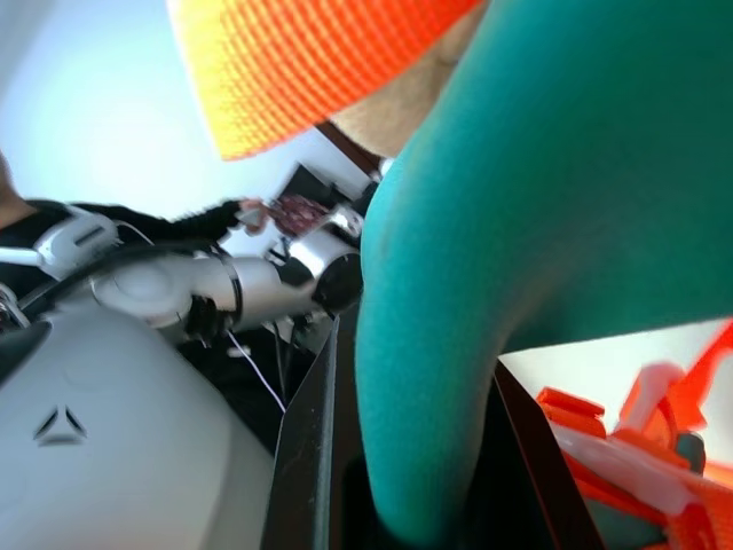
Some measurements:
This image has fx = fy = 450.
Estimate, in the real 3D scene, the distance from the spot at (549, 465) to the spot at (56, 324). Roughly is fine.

26 centimetres

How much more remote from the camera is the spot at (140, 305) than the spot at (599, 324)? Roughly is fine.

22 centimetres

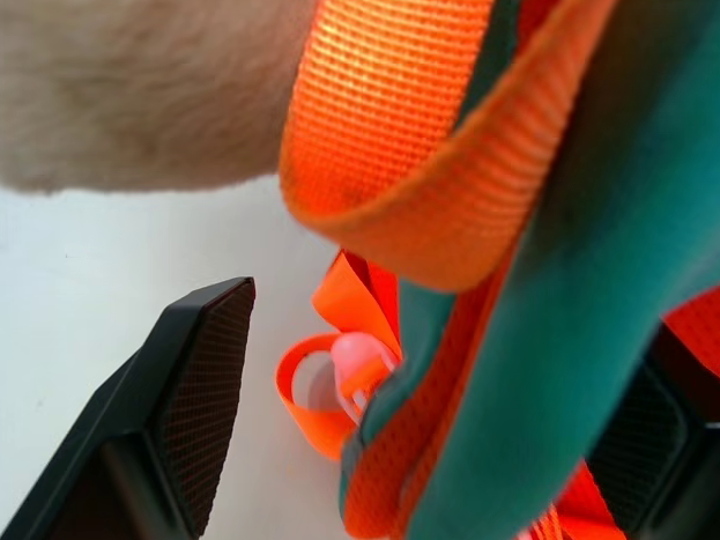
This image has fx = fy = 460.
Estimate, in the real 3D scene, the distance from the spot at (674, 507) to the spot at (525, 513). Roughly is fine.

2 centimetres

